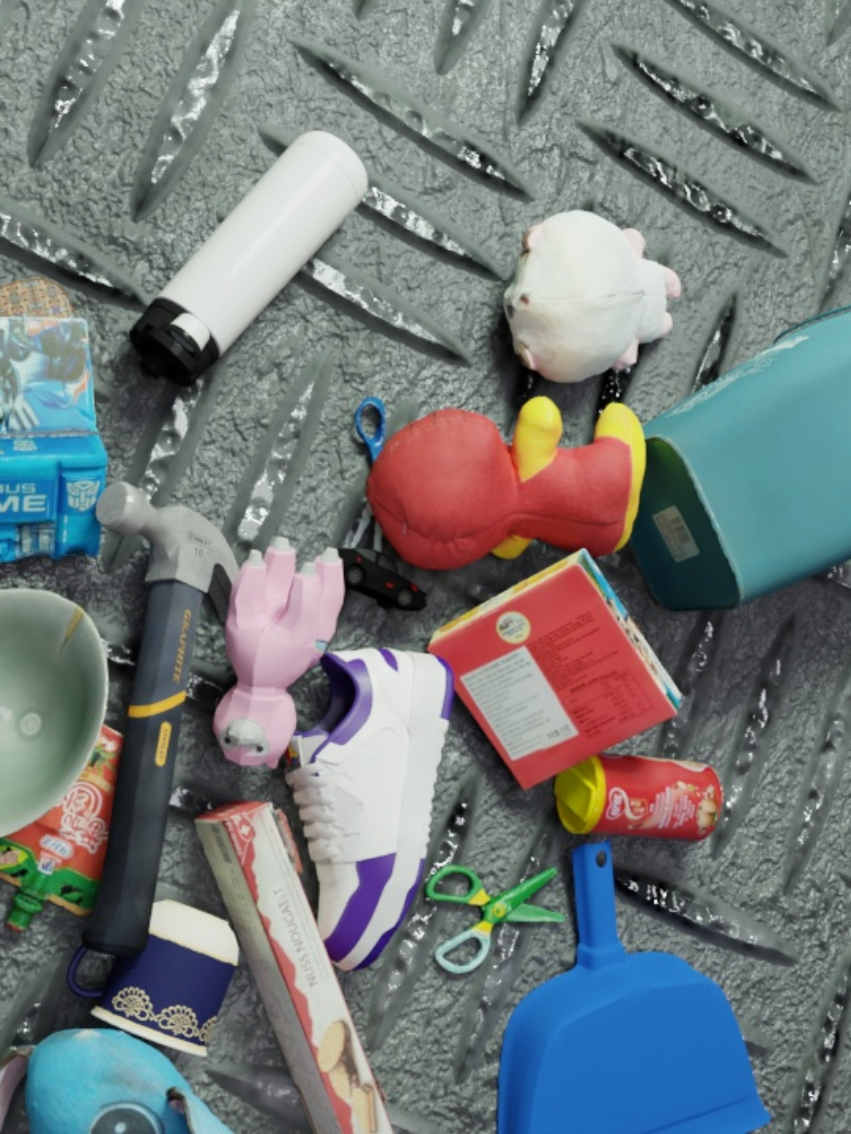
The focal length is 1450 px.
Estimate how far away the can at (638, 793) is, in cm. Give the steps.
Opposite edges: (553, 791), (723, 801)
Actual span parallel to the image plane ~ 13.8 cm
Span in the image = sqrt((723 - 553)**2 + (801 - 791)**2) = 170 px
Depth = focal length * actual span / span in the image = 1450 * 13.8 / 170 = 117.7 cm
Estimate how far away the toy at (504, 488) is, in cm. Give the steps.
Opposite edges: (365, 494), (645, 467)
Actual span parallel to the image plane ~ 21.7 cm
Span in the image = sqrt((645 - 365)**2 + (494 - 467)**2) = 281 px
Depth = focal length * actual span / span in the image = 1450 * 21.7 / 281 = 112.0 cm
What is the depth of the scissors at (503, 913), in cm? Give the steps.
Opposite edges: (427, 878), (555, 877)
Actual span parallel to the image plane ~ 10.2 cm
Span in the image = sqrt((555 - 427)**2 + (878 - 877)**2) = 128 px
Depth = focal length * actual span / span in the image = 1450 * 10.2 / 128 = 115.5 cm
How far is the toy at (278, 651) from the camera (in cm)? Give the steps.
Opposite edges: (287, 541), (231, 762)
Actual span parallel to the image plane ~ 16.6 cm
Span in the image = sqrt((287 - 231)**2 + (762 - 541)**2) = 228 px
Depth = focal length * actual span / span in the image = 1450 * 16.6 / 228 = 105.6 cm
